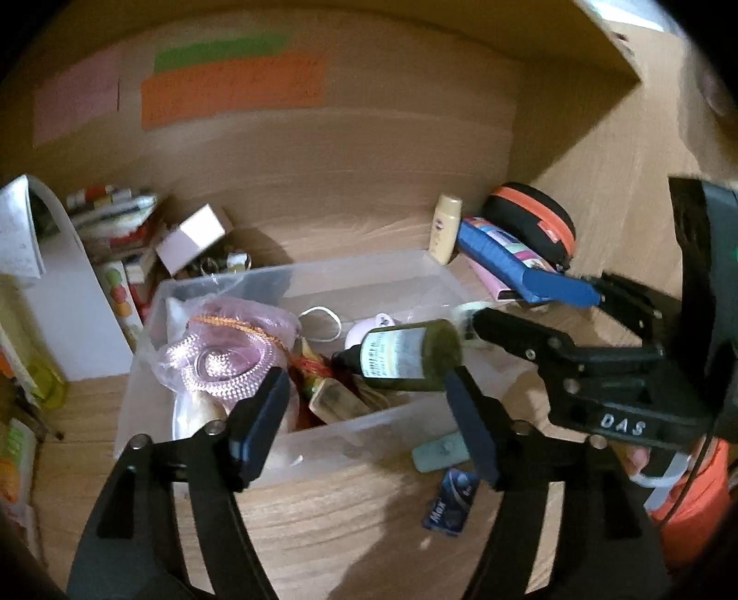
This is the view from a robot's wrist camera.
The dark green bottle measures 3.7cm across.
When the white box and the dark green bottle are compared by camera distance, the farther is the white box.
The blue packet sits 14.1cm from the camera.
